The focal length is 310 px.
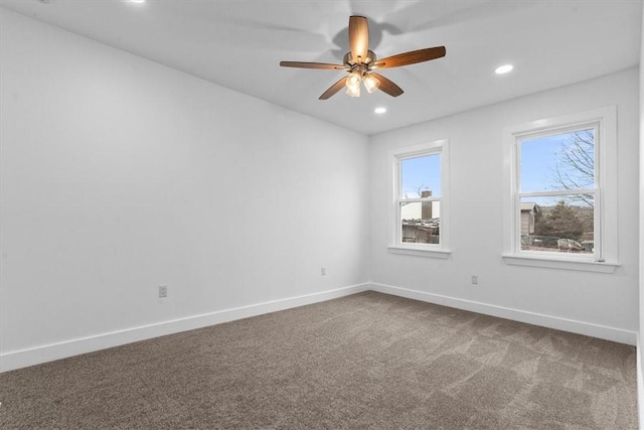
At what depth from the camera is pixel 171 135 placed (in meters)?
3.21

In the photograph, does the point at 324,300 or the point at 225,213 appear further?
the point at 324,300

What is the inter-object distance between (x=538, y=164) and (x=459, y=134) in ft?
3.40

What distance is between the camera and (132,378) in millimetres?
2271

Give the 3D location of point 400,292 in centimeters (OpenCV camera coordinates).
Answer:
(124, 121, 491)

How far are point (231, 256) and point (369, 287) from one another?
8.65 ft

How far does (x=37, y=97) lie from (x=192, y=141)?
124cm

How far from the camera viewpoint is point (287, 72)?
127 inches

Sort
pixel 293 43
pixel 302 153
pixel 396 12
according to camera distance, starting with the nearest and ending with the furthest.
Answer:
pixel 396 12, pixel 293 43, pixel 302 153

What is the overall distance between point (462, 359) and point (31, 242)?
3597 millimetres

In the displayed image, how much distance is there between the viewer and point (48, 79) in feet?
8.31

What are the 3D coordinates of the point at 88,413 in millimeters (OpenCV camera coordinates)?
(-1393, 1180, 1868)

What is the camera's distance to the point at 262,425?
70.1 inches

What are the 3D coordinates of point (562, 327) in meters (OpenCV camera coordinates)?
(2.60, 1.22, 3.39)

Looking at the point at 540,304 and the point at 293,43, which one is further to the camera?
the point at 540,304

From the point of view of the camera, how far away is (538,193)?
12.1 ft

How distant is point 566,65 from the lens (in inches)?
119

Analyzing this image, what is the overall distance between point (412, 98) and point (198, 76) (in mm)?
2465

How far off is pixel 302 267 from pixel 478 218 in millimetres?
2446

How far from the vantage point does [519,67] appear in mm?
3068

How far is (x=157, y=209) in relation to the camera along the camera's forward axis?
3100 mm

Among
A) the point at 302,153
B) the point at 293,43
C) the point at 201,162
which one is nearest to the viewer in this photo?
the point at 293,43

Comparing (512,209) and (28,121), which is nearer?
(28,121)
